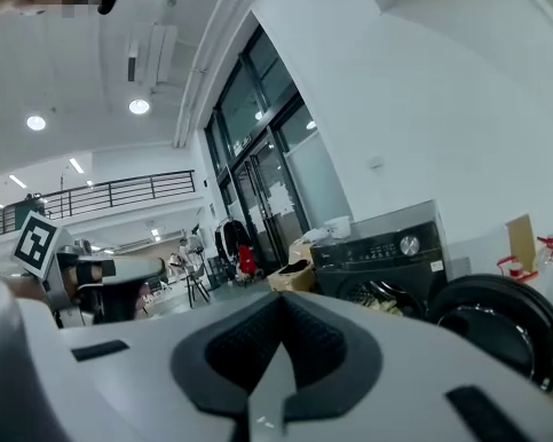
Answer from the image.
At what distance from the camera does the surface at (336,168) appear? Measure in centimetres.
157.8cm
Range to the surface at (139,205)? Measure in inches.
163.8in
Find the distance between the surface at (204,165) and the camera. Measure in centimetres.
450.4cm
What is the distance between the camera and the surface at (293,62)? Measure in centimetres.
151.4cm
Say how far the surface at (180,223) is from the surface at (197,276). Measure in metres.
2.607m
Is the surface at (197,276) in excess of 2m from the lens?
yes
